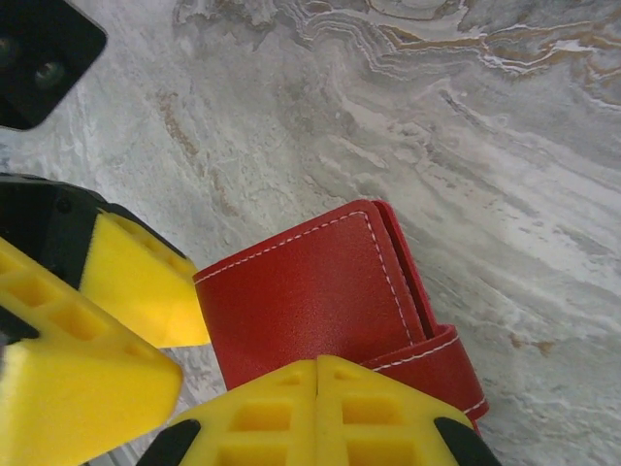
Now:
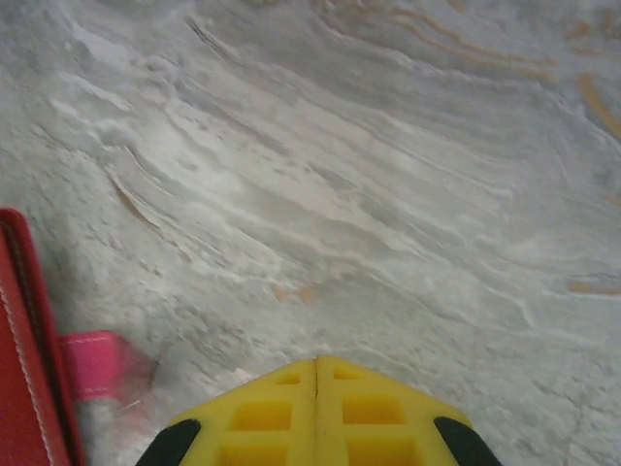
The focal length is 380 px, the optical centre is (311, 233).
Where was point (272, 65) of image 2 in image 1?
[524, 133]
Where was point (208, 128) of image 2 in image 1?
[455, 186]
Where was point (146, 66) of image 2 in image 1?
[401, 132]
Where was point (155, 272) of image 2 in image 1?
hidden
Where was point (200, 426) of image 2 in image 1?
on the gripper
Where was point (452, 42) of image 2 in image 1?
out of view
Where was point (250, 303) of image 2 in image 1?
[485, 345]
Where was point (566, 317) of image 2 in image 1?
out of view
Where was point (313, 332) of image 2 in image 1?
[551, 385]
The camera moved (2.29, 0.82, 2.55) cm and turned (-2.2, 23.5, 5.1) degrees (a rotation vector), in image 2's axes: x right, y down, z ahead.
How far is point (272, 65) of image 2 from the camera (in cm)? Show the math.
Match in image 1: (524, 133)
Lens distortion: small
Without the rotation = (524, 133) rotated by (2.2, -23.5, -5.1) degrees = (342, 120)
Shift in x = 342 − 272 = 70 px
Pixels from centre = 342 − 311 = 31 px
Depth = (focal length × move right − pixels from centre × move ahead) / shift = (380 × 2.29 − 31 × 2.55) / 70 = (870.2 − 79.05) / 70 = 791.15 / 70 = 11.3 cm
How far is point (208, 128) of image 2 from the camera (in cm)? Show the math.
Match in image 1: (455, 186)
Lens distortion: small
Without the rotation = (455, 186) rotated by (2.2, -23.5, -5.1) degrees = (288, 169)
Shift in x = 288 − 208 = 80 px
Pixels from centre = 288 − 311 = -23 px
Depth = (focal length × move right − pixels from centre × move ahead) / shift = (380 × 2.29 − (-23) × 2.55) / 80 = (870.2 − (-58.65)) / 80 = 928.85 / 80 = 11.6 cm
